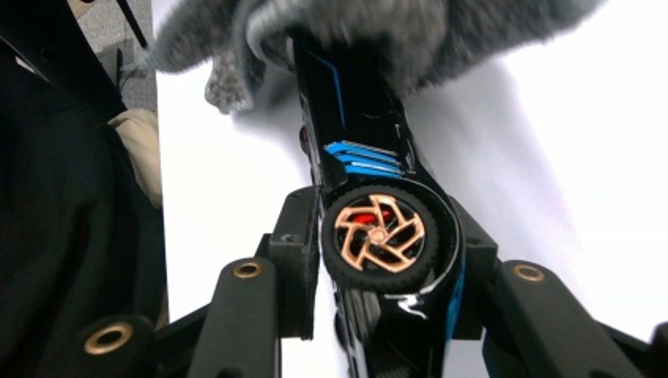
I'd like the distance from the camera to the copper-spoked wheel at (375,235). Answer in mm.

Approximately 75 mm.

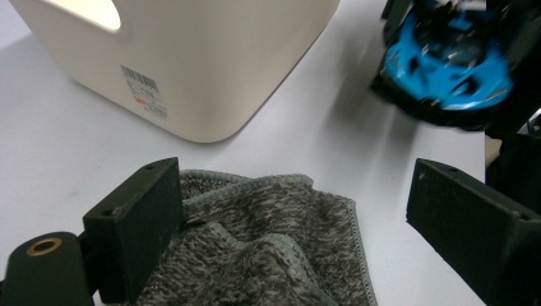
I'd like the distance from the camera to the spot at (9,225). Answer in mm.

Approximately 165 mm.

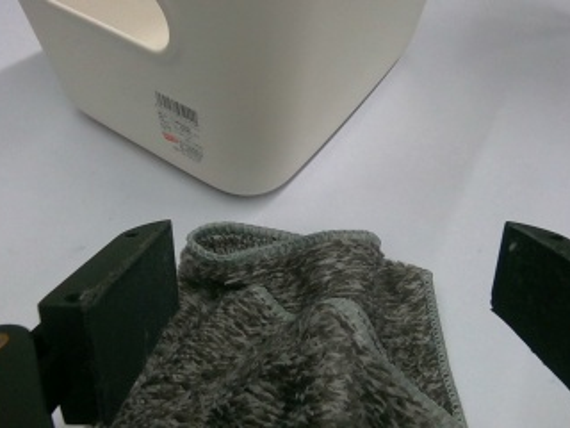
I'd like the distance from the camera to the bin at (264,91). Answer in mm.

Approximately 158 mm.

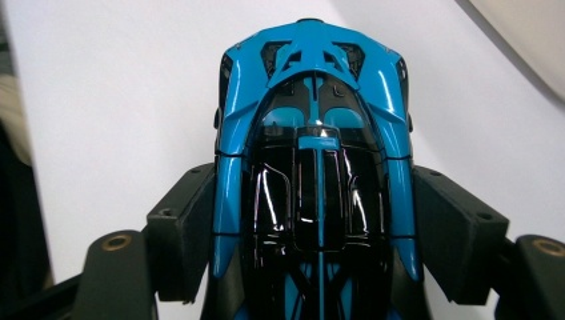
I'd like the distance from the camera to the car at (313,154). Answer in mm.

Approximately 78 mm.

